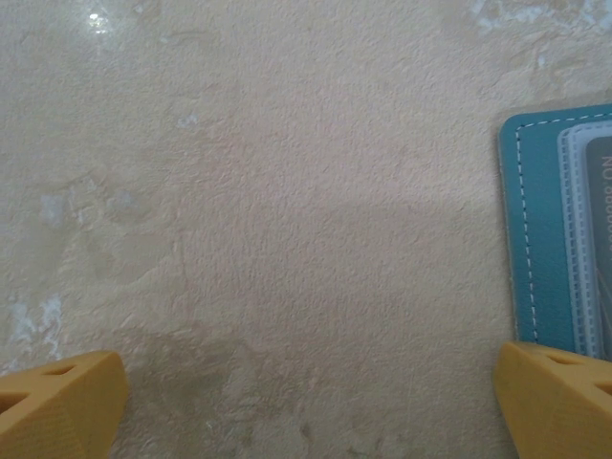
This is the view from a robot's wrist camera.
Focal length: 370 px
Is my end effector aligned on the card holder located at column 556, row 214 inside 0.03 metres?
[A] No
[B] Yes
[A] No
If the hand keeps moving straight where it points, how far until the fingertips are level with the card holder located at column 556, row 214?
1.1 centimetres
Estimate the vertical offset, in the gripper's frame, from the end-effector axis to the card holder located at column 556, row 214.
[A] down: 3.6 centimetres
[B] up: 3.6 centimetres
[B] up: 3.6 centimetres
